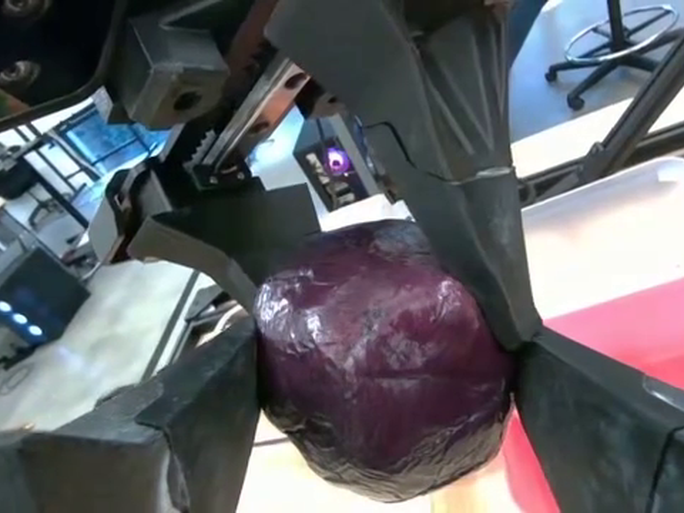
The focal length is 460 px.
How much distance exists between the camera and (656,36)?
2.014 meters

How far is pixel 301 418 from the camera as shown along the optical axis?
0.090 m

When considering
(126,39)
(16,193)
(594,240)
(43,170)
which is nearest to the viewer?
(126,39)

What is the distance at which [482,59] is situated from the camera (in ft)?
0.295

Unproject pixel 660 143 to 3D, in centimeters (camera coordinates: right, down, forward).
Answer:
(31.5, -11.2, 45.3)

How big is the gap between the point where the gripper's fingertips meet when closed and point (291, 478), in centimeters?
33.3

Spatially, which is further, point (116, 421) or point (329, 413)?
point (329, 413)

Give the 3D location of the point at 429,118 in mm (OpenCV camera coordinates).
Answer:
(16, -25, 83)

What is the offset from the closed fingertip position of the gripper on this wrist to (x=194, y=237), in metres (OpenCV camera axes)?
(-0.052, -0.026, 0.021)

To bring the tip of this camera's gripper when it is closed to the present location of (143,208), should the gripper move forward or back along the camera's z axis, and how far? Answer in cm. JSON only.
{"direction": "forward", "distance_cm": 3.4}

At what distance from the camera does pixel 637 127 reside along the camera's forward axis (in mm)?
396

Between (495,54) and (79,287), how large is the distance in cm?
377.3

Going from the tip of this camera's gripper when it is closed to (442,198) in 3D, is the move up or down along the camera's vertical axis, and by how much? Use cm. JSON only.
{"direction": "up", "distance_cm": 3.1}

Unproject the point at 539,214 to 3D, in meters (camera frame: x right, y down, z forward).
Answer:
(0.174, -0.037, 0.406)

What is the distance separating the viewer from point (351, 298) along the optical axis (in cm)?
8.9

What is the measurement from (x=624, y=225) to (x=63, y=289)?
356.3cm

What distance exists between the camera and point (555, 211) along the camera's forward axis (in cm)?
40.2

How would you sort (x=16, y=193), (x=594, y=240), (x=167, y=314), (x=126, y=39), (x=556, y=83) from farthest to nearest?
1. (x=16, y=193)
2. (x=167, y=314)
3. (x=556, y=83)
4. (x=594, y=240)
5. (x=126, y=39)

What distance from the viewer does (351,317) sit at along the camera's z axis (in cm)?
8.7

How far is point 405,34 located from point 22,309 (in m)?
3.526

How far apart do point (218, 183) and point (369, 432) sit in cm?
9.3

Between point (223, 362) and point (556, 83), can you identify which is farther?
point (556, 83)

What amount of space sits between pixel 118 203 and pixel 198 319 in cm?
51.0

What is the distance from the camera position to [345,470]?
0.089m

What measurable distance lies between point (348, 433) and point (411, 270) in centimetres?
3.4

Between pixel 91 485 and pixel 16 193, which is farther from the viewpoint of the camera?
pixel 16 193

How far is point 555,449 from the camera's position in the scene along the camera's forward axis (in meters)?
0.083
